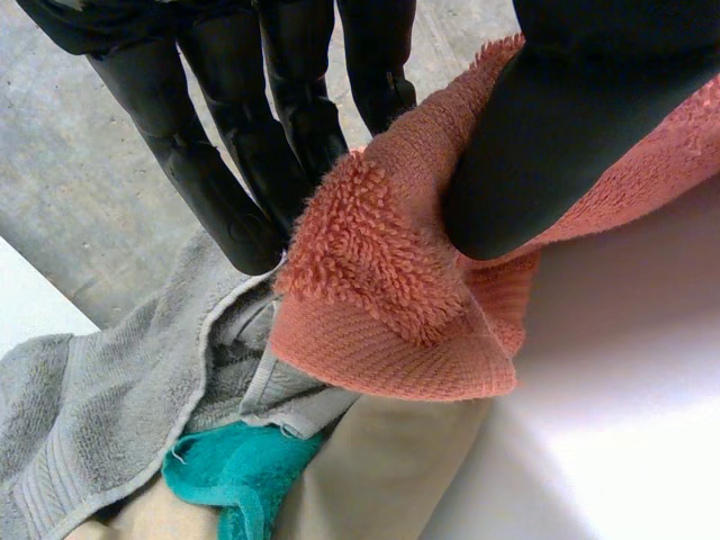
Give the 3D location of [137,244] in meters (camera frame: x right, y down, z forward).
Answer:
(-0.273, -0.036, 0.537)

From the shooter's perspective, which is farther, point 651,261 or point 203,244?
point 203,244

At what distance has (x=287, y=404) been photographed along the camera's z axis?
0.779 feet

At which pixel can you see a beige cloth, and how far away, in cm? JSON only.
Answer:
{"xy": [371, 471], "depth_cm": 18.9}

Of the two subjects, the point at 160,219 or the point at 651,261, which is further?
the point at 160,219

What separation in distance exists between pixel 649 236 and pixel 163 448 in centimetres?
28.7

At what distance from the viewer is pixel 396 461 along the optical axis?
0.625ft

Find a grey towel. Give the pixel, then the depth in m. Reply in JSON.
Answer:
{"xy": [100, 416], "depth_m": 0.268}

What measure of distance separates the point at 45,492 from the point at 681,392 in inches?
12.35

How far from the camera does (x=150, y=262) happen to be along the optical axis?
0.55m

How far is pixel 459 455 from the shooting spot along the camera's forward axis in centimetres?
18.7

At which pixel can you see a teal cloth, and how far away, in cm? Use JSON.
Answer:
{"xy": [236, 471], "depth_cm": 19.4}

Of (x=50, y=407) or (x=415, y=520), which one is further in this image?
(x=50, y=407)

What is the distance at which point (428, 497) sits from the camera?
0.17 meters

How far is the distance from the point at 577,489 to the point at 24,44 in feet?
1.97

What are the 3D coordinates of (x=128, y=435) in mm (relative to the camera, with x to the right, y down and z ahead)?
(-137, 96, 259)

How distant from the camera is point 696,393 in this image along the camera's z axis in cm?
16.7

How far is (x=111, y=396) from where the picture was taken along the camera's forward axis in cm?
28.1

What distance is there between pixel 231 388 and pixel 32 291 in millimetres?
388

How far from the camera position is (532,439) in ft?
0.60
